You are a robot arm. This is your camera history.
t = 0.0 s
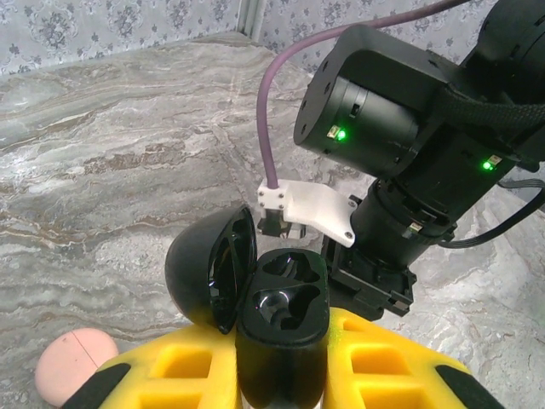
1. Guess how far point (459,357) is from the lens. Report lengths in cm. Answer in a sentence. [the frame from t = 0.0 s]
That's 32.5 cm.
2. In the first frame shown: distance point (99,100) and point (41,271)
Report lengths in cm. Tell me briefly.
26.2 cm
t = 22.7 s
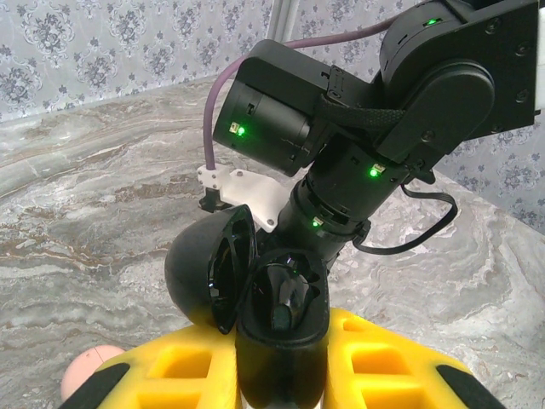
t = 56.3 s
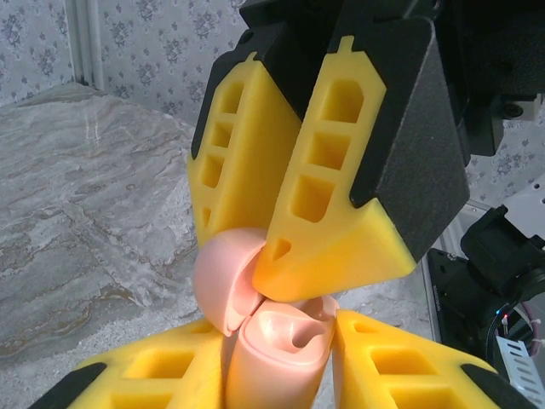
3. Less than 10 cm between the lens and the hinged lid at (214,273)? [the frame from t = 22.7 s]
yes
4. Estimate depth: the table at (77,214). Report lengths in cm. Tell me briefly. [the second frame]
Estimated at 37.1 cm.
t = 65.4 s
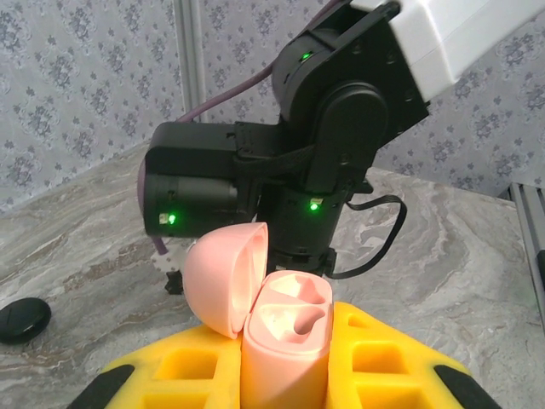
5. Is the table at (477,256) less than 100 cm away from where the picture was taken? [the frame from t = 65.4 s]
yes
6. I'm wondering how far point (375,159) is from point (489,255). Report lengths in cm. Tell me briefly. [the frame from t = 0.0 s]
Looks like 36.8 cm.
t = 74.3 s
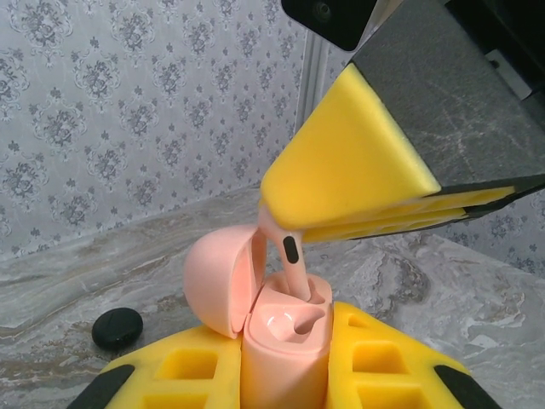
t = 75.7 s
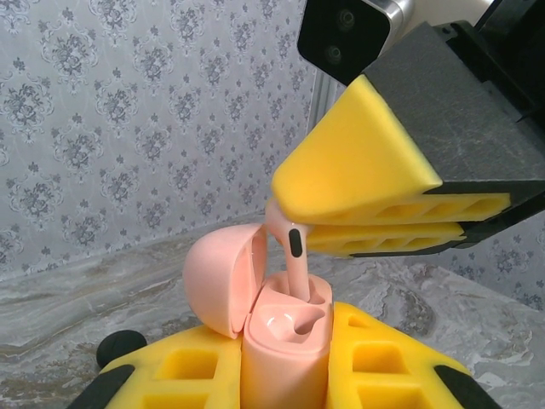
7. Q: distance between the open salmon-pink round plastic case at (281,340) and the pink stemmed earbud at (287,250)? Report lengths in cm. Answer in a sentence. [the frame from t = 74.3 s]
They're about 2.1 cm apart.
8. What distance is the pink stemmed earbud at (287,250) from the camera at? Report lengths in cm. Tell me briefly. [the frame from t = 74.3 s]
Around 8.4 cm.
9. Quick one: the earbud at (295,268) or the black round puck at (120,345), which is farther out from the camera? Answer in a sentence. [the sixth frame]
The black round puck is the farther one.
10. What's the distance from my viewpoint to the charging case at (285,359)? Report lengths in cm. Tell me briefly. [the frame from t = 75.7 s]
About 6.7 cm.
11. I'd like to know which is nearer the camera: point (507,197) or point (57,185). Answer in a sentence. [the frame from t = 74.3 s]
Point (507,197) is closer.
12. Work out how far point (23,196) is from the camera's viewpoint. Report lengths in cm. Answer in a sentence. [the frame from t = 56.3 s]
It's roughly 41.3 cm from the lens.
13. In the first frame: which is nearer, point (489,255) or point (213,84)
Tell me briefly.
Point (489,255), it seems.
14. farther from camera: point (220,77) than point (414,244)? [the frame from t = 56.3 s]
yes
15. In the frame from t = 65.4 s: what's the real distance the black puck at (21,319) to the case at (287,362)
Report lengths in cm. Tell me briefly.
Straight line: 36.9 cm.
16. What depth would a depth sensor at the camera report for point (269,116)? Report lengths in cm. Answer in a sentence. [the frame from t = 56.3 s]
It's about 9.5 cm away.
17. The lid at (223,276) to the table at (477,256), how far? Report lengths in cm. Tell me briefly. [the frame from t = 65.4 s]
Straight line: 49.7 cm.
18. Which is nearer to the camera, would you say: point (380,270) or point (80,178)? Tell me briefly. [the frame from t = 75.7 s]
point (80,178)
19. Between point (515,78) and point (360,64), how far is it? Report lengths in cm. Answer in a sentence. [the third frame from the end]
It's about 59.4 cm.
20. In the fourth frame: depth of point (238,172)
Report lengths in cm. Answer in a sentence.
I'd estimate 17.7 cm.
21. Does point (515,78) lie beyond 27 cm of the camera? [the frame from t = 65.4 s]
yes
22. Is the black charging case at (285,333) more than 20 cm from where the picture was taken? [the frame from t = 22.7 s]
no
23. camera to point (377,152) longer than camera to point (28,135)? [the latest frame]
no
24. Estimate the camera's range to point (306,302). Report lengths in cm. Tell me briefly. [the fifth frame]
Around 8.8 cm.
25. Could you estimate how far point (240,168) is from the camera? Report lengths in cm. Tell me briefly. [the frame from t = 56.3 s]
Roughly 9.1 cm.
